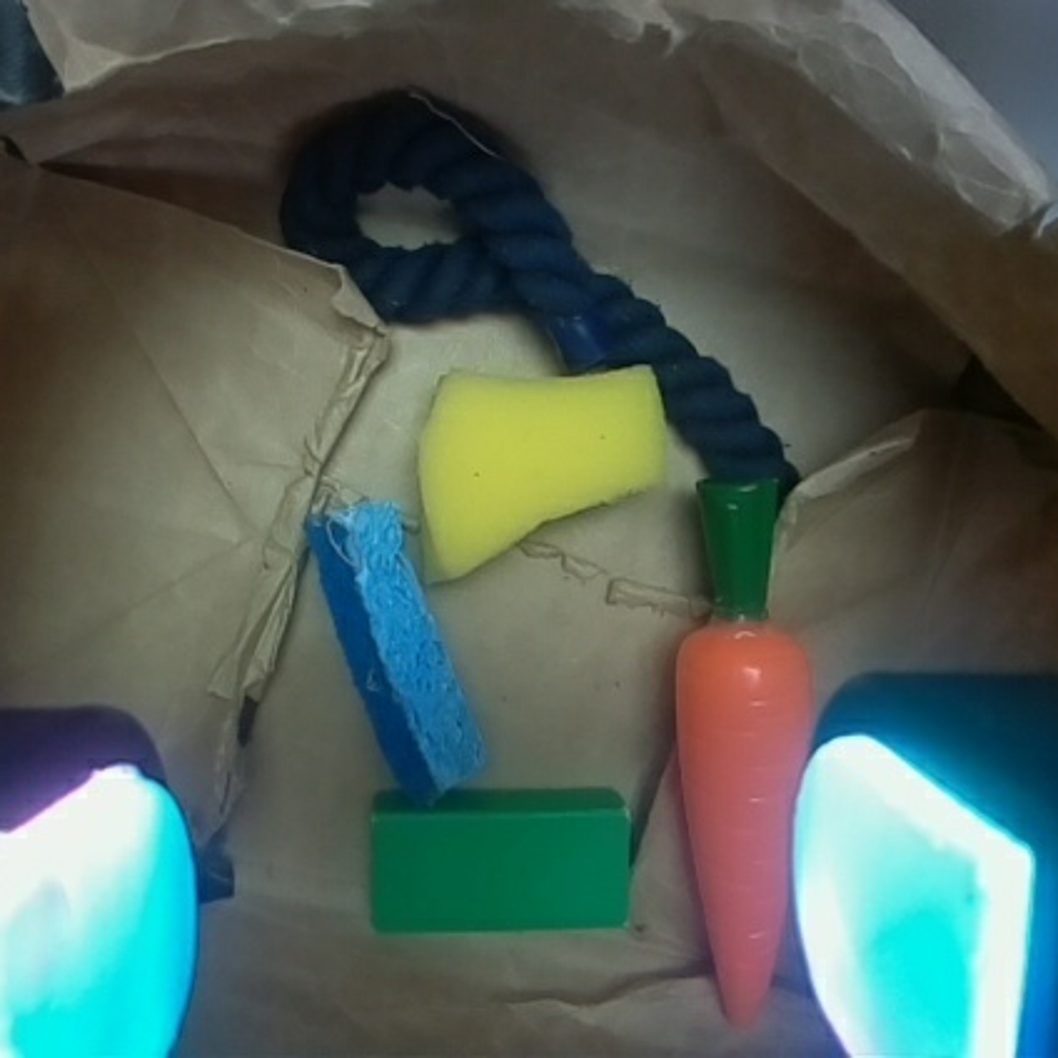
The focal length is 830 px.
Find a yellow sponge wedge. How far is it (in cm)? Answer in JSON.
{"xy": [532, 465], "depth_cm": 17.4}
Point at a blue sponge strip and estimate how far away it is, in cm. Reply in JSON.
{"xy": [397, 647], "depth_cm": 17.5}
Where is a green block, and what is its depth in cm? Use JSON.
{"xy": [502, 862], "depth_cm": 18.9}
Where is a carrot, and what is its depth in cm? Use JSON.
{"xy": [742, 799], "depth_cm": 17.3}
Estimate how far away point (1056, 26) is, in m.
0.21
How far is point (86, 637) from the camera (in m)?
0.20
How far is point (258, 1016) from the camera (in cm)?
19.7
